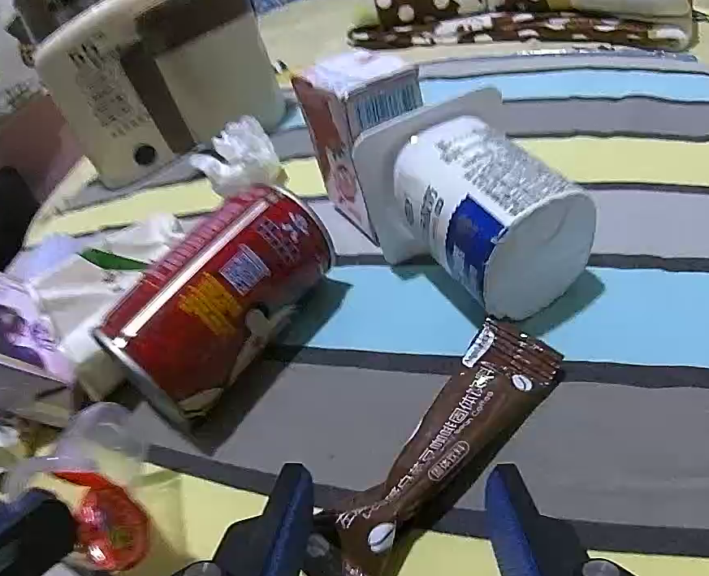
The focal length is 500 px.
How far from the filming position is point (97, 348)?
0.175m

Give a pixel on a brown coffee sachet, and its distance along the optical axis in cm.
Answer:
(447, 443), 12.5 cm

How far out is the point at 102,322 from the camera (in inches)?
6.00

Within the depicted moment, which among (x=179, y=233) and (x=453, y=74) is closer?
(x=179, y=233)

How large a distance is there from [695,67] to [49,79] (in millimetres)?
503

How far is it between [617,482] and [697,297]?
0.076 meters

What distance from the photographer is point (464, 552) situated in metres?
0.111

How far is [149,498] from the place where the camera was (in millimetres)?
156

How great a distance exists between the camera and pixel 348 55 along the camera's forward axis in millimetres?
205

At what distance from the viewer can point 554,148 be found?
23.5 cm

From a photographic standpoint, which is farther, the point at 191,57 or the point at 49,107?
the point at 49,107

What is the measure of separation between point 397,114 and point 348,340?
0.088m

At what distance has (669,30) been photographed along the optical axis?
18.99 inches

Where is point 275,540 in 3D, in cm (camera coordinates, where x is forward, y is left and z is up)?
(8.5, 1.5, -4.7)

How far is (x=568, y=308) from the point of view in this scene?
0.158 metres

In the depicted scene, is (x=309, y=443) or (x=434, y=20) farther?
(x=434, y=20)

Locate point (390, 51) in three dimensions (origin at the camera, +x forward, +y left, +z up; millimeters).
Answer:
(687, -47, 354)

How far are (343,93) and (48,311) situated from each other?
0.459ft
